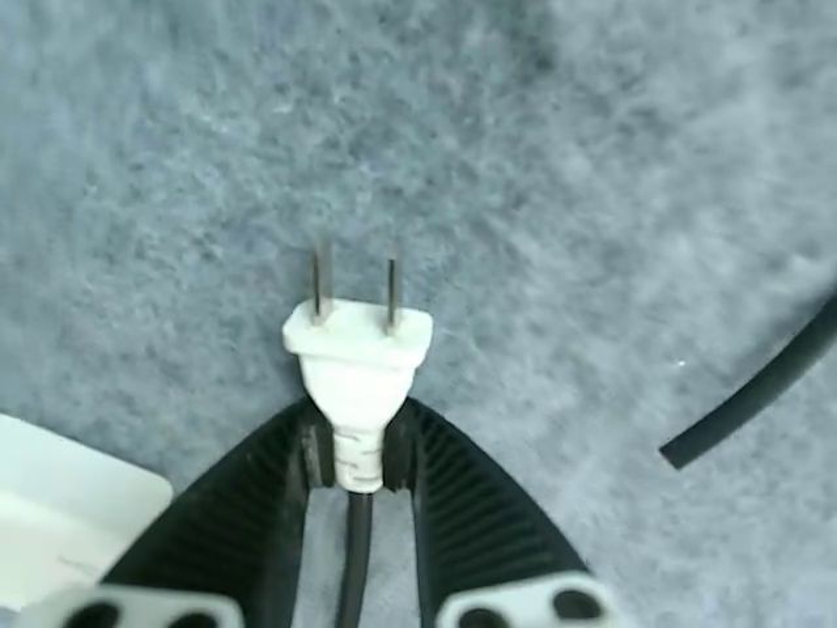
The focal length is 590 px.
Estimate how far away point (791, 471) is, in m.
0.133
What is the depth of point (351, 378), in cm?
10.9
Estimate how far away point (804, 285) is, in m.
0.115
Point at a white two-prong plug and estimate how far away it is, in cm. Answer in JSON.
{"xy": [361, 352], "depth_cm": 10.5}
